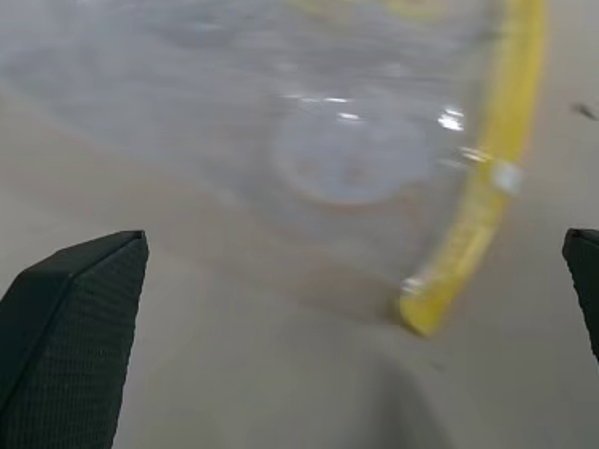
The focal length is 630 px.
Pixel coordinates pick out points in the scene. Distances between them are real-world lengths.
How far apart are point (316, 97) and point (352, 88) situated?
1.3 centimetres

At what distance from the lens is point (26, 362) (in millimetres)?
64

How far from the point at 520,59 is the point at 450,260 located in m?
0.099

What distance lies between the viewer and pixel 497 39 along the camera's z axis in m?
0.219

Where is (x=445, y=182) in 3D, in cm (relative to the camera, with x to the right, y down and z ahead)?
(3.8, -1.1, 16.3)

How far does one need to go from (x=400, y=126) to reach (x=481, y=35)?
0.217 feet

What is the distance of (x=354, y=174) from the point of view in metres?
0.163

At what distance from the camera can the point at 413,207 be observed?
15.6 cm

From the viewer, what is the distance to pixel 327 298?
136 mm

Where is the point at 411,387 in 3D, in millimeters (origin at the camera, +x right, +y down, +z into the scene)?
(22, 32, 124)

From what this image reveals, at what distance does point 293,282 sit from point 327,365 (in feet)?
0.068

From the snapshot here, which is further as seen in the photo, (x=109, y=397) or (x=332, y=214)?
(x=332, y=214)

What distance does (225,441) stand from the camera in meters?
0.112

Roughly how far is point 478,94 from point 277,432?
12.5cm

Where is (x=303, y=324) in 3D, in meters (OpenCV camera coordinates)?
(0.001, 0.020, 0.131)

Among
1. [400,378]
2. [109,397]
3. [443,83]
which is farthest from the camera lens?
[443,83]

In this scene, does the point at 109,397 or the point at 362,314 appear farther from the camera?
the point at 362,314

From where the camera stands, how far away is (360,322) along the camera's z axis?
133 mm

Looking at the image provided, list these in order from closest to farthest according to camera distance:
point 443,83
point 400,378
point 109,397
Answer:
point 109,397, point 400,378, point 443,83

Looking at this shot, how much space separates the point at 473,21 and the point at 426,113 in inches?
2.54

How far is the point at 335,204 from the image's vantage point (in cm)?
15.4

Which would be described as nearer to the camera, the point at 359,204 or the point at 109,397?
the point at 109,397

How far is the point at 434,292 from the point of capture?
0.460 feet
